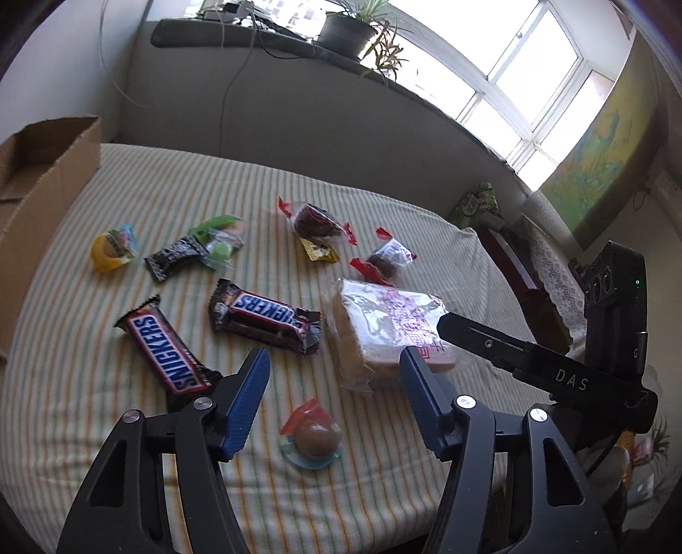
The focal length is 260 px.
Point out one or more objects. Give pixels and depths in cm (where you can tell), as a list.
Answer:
- black wrapper (172,255): 17.3 cm
- clear cup (313,439)
- shelf (503,230): 101.0 cm
- potted plant (350,25)
- yellow jelly cup (111,249): 14.2 cm

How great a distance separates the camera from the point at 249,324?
166mm

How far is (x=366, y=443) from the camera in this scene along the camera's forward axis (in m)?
0.159

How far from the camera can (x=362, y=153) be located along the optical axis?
2.238 ft

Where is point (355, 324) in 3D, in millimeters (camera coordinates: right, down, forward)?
(14, 29, 181)

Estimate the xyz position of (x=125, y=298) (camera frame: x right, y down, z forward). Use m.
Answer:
(-0.150, 0.010, 0.142)

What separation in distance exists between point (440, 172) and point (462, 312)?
0.676 m

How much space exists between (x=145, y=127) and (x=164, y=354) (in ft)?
2.199

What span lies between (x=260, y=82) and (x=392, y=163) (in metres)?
0.455

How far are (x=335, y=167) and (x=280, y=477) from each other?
0.733 meters

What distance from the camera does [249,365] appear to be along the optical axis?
0.096 m

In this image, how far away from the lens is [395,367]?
0.168 metres

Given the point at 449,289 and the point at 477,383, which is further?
the point at 449,289

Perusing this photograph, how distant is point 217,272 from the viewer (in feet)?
0.639

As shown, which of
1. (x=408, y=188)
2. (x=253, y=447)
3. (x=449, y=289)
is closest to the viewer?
(x=253, y=447)

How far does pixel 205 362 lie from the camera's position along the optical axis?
0.147 meters

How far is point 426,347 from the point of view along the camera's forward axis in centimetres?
18.1

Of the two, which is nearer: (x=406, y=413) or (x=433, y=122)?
(x=406, y=413)
